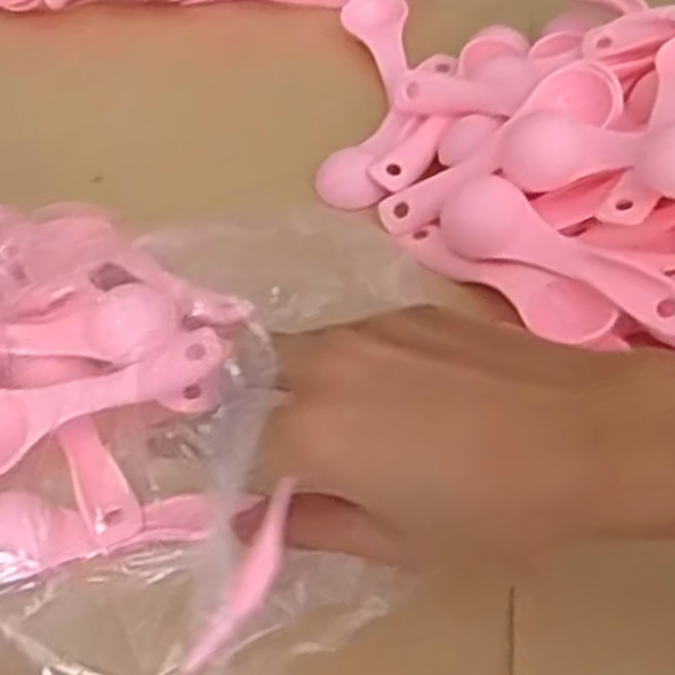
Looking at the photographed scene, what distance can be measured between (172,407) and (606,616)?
184mm

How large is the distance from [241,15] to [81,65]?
10.0cm

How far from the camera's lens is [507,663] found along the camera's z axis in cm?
32.1

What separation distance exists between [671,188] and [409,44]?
0.703 feet

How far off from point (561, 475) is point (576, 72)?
0.219 meters

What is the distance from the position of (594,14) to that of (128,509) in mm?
337

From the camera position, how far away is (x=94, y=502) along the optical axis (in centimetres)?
37.5

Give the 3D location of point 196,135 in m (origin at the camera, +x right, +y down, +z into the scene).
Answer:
(-0.086, -0.123, 0.612)

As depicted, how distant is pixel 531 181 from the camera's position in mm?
421

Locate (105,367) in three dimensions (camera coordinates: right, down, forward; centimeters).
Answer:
(-9.5, 1.2, 41.1)

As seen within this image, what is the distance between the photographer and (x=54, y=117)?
60.2 cm

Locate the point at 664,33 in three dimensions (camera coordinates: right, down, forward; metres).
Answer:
(0.147, -0.137, 0.445)

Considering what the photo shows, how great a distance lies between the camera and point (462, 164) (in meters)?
0.444

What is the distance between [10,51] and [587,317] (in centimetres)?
38.7

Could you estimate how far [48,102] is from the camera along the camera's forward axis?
0.599 m

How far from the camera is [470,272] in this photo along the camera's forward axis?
41.6 cm

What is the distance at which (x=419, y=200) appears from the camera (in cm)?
44.8

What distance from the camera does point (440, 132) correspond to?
47.1 centimetres
